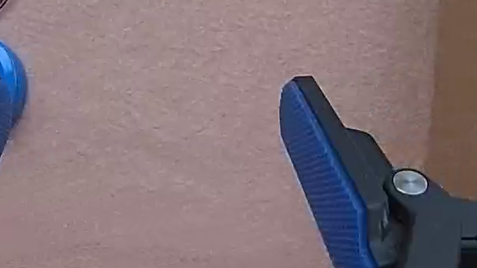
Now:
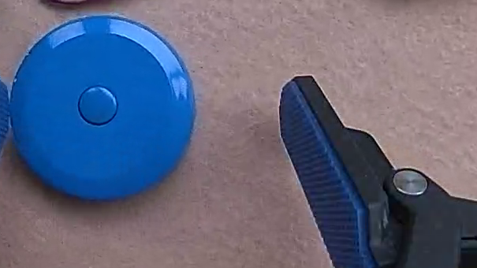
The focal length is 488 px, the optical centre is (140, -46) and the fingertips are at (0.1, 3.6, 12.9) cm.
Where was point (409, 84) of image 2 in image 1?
[162, 33]
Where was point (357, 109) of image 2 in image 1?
[125, 56]
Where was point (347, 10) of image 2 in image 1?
out of view
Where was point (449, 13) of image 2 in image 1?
out of view
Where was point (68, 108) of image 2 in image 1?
out of view
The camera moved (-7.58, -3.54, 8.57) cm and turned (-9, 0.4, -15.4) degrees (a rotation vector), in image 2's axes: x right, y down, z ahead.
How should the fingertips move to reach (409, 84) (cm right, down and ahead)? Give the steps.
In image 1: (162, 33)
Lens distortion: too large to triangulate
Depth ≈ 12.3 cm
Right of the camera ≈ 7.8 cm
Down from the camera ≈ 3.8 cm
From the fingertips = (right, down, depth) − fingertips = (7.8, 3.8, 12.3) − (0.1, 3.6, 12.9) = (7.7, 0.2, -0.6) cm
Between the fingers? no
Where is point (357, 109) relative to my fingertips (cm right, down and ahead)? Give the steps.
In image 1: (125, 56)
Lens distortion: too large to triangulate
Depth ≈ 12.3 cm
Right of the camera ≈ 6.1 cm
Down from the camera ≈ 4.4 cm
From the fingertips = (right, down, depth) − fingertips = (6.1, 4.4, 12.3) − (0.1, 3.6, 12.9) = (6.0, 0.8, -0.6) cm
Between the fingers? no
